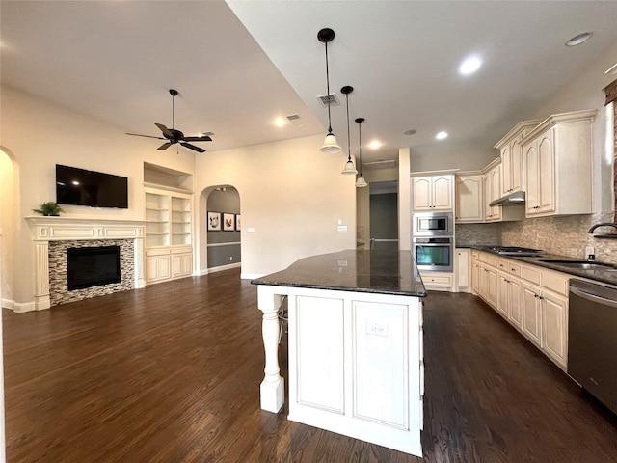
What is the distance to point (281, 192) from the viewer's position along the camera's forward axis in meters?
6.42

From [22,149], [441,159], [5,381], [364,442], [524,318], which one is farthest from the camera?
[441,159]

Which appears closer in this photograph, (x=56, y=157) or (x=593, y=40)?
(x=593, y=40)

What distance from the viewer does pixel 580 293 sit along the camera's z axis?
1.98 meters

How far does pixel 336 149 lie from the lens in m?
2.94

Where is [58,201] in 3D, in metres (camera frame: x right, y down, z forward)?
(-4.07, -0.49, 4.47)

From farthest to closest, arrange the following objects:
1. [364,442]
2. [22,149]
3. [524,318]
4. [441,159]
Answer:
[441,159], [22,149], [524,318], [364,442]

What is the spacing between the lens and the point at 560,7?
1.95 metres

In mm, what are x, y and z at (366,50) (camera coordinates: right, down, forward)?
(505, -1564, 2375)

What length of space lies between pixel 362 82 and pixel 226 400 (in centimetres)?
313

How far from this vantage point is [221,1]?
255cm

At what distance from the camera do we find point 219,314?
3.81m

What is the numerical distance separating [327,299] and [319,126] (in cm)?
460

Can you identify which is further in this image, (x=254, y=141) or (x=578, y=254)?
(x=254, y=141)

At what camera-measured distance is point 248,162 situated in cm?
672

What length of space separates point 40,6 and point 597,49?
5.14m

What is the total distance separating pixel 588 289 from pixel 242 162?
6394 mm

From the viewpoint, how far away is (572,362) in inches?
81.6

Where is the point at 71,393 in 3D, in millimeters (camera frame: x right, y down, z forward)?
(-1803, 1230, 2092)

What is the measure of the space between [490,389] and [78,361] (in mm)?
3562

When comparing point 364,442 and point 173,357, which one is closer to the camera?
point 364,442

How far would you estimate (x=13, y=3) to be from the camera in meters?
2.55

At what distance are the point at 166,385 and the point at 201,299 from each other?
2.60 metres
